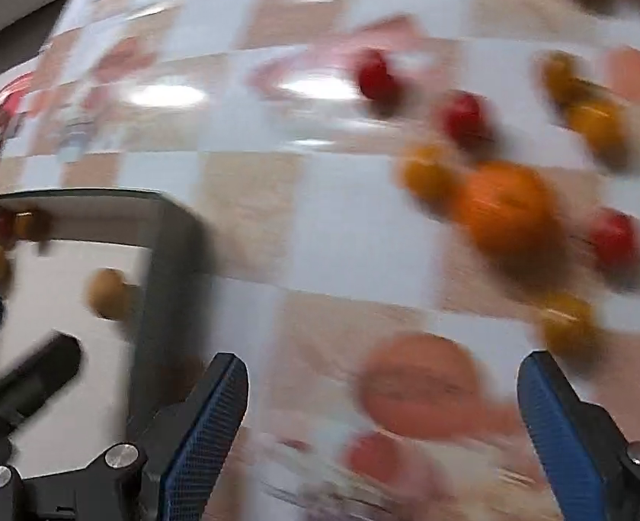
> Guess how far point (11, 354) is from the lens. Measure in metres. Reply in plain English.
Point (11, 354) appears at a camera distance of 0.275 metres.
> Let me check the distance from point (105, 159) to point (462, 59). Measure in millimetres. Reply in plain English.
The 3D distance between point (105, 159) and point (462, 59) comes to 222 millimetres.
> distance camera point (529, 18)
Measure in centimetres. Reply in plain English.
Point (529, 18) is at a depth of 18.5 centimetres.
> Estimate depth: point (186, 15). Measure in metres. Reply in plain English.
The distance between the lens and point (186, 15) is 0.281 metres.
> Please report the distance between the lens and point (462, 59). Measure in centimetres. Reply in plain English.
Point (462, 59) lies at roughly 19.4 centimetres from the camera.
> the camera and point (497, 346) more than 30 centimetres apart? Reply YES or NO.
NO.
